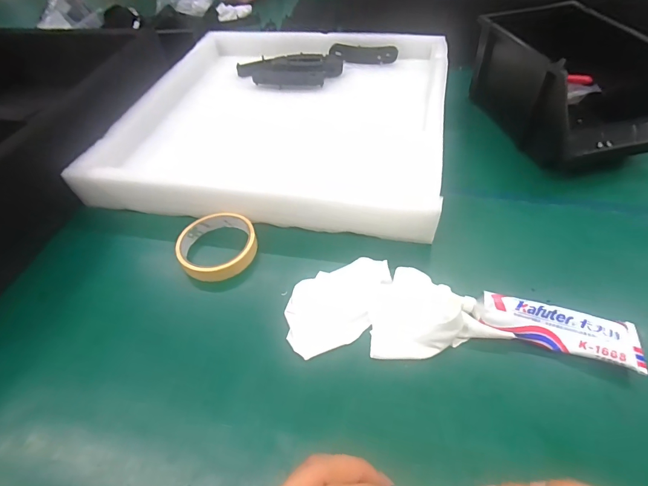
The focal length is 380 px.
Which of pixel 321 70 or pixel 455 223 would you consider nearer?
pixel 455 223

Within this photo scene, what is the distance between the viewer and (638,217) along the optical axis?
1.453ft

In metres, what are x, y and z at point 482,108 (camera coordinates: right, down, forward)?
(0.250, -0.212, 0.602)

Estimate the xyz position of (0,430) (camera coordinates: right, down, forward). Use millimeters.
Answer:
(-278, 161, 330)

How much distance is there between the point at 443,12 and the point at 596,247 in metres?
0.526

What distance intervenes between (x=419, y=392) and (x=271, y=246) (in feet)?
0.720

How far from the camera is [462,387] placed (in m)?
0.325

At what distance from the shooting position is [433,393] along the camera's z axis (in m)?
0.321

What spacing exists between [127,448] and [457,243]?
365 mm

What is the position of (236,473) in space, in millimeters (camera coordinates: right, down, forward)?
(-66, 174, 289)

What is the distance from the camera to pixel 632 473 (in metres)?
0.275

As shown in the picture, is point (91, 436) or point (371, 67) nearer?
point (91, 436)

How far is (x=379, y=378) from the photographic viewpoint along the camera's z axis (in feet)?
1.090

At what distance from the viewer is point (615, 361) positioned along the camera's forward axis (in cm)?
31.6

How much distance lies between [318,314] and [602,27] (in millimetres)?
539

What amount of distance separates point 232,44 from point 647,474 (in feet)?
2.707

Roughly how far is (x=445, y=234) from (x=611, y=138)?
0.782 feet

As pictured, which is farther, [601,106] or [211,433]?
[601,106]

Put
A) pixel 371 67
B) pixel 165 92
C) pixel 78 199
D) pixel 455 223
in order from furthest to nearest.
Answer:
pixel 371 67 → pixel 165 92 → pixel 78 199 → pixel 455 223

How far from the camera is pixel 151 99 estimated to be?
1.899ft

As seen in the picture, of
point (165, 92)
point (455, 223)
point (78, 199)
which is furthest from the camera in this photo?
point (165, 92)

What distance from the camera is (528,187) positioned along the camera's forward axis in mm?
474

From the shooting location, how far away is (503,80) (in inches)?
21.16
